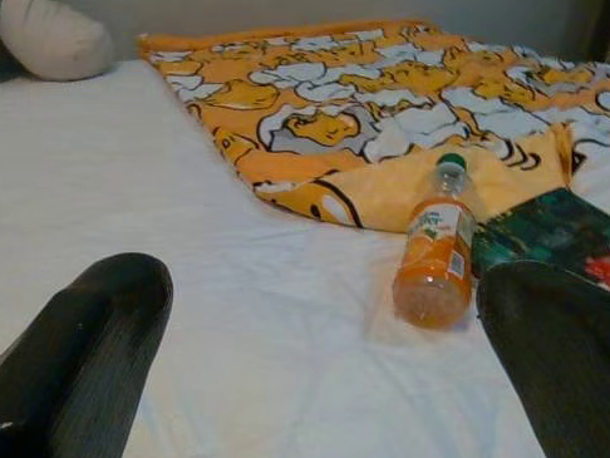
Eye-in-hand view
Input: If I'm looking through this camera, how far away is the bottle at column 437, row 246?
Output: Roughly 370 mm
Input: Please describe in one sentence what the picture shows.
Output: A bottle with orange contents and a green cap stands on a white sheet between two dark gripper fingers, with an orange, white and grey cartoon-patterned blanket and a dark green cloth behind it.
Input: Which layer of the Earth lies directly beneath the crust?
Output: The mantle
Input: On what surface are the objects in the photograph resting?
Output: They are resting on a white sheet, which appears to cover a bed.
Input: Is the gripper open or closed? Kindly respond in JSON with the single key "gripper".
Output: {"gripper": "open"}
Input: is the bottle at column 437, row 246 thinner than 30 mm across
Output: No
